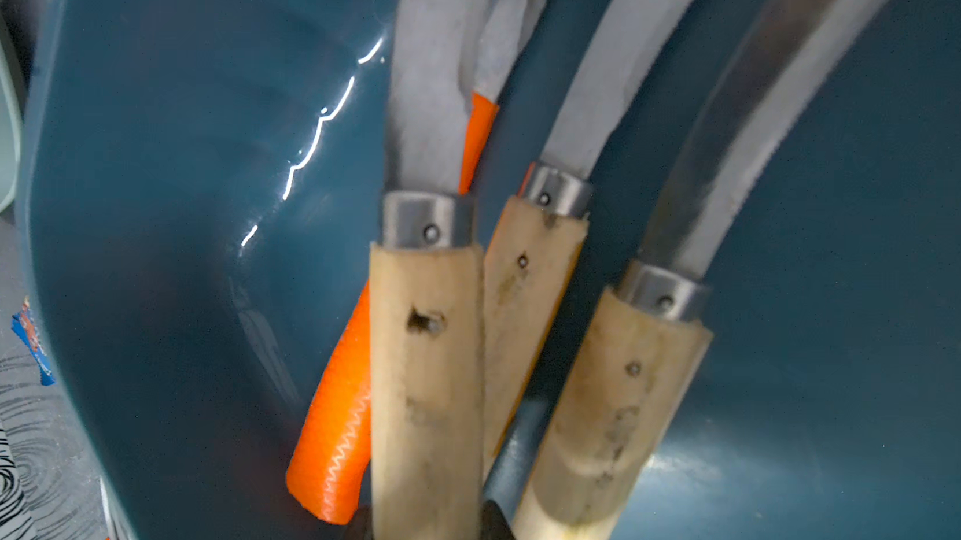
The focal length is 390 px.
Which way should the outermost wooden-handled sickle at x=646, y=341 slide to get closer to the centre of the photo, left or right?
Answer:
Left
After a left-right mirror of this image, would the outermost wooden-handled sickle sit in the left or right half?
Answer:
Left
